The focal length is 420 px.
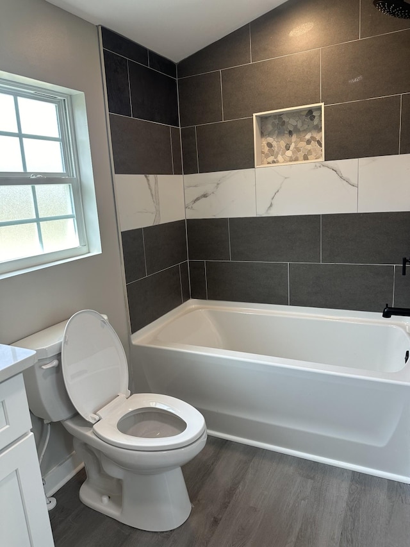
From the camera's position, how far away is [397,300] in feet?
8.55

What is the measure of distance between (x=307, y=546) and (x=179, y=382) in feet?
3.57

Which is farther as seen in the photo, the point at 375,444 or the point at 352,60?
the point at 352,60

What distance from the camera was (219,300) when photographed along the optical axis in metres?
3.18

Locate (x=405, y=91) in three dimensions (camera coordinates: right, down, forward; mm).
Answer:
(1127, -1025, 2354)

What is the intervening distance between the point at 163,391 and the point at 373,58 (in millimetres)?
2314

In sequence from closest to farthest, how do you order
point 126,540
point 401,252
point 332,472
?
point 126,540 < point 332,472 < point 401,252

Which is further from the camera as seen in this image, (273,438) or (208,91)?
(208,91)

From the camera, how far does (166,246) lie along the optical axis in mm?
2912

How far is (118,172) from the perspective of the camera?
7.89 feet

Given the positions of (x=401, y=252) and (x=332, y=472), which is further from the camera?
(x=401, y=252)

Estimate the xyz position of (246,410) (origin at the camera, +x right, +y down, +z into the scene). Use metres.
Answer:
(0.23, 0.76, 2.34)

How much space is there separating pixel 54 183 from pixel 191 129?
49.1 inches

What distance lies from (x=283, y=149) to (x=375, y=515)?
2150 mm

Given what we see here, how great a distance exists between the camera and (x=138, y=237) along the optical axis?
2607mm

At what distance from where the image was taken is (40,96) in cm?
204

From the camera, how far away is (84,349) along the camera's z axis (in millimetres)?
1933

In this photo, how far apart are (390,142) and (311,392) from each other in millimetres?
1508

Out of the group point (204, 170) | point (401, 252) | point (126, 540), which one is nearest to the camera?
point (126, 540)

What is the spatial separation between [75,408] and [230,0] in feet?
7.45

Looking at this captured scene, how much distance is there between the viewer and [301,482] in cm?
205

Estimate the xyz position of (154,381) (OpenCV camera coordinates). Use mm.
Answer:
(-312, 672, 2594)

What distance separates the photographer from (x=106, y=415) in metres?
1.89
